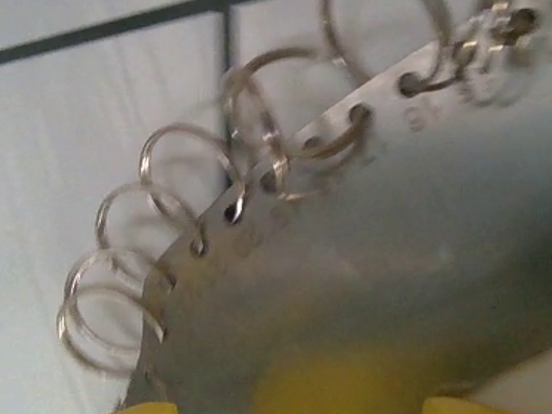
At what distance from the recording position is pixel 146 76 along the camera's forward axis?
0.407ft

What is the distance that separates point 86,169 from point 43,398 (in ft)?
0.175

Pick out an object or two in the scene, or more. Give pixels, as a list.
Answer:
- keyring [389,21]

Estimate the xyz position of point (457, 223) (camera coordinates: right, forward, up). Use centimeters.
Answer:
(2.9, 9.2, -0.3)

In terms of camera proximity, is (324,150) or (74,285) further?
(74,285)

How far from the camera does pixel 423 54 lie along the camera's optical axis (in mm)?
95

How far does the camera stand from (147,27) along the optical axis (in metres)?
0.124

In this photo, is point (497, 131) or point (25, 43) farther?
point (25, 43)

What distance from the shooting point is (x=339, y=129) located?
101 millimetres

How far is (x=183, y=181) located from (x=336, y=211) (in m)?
0.034

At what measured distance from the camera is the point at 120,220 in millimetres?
125

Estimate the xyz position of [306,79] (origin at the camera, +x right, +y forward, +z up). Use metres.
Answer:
(0.006, 0.106, 0.023)

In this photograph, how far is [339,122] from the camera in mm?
101

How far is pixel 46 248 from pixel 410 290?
0.279 ft

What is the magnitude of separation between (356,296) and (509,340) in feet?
0.083

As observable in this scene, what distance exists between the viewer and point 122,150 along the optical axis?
0.414 feet

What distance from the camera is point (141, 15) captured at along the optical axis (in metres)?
0.126

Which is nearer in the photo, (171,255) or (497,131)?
(497,131)
